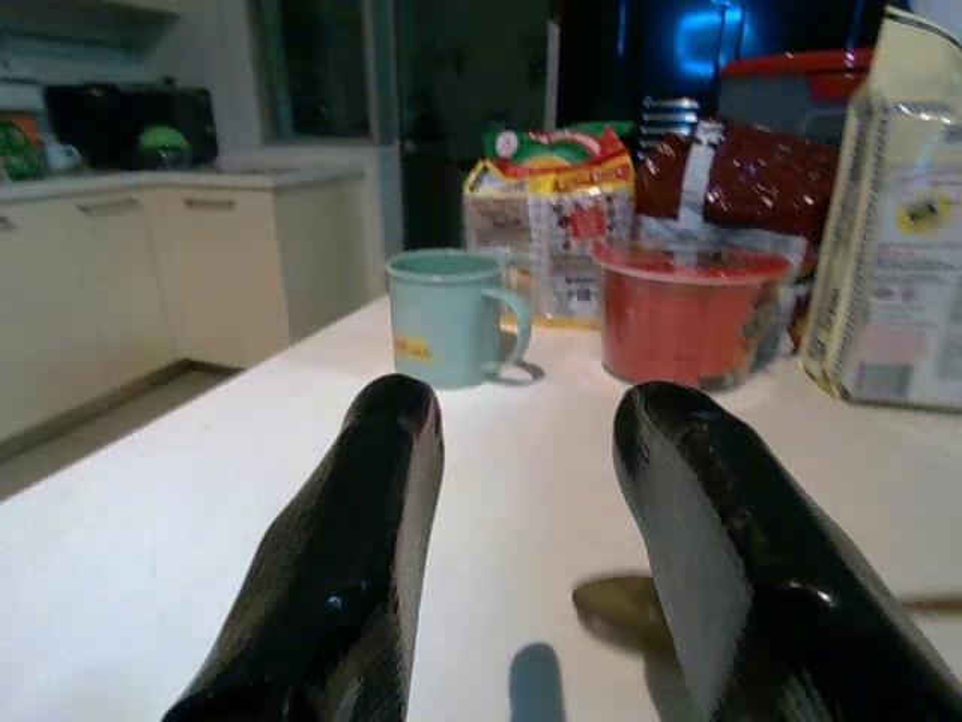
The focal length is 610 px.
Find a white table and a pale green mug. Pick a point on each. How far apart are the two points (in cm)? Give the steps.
White table: pixel (182, 527), depth ≈ 28.3 cm
Pale green mug: pixel (444, 318), depth ≈ 39.7 cm
Offset in the image plane ≈ 15.5 cm
Depth offset = 39.7 - 28.3 = 11.4 cm
Straight-line distance = sqrt(offset in the image plane^2 + depth offset^2) = sqrt(15.5^2 + 11.4^2) = 19.2 cm
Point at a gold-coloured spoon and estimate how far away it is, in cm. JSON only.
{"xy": [624, 606], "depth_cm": 22.5}
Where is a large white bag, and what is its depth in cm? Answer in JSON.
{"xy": [904, 226], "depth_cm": 34.7}
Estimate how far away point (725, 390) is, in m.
0.41
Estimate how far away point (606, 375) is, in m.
0.44
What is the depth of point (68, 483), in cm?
31.7
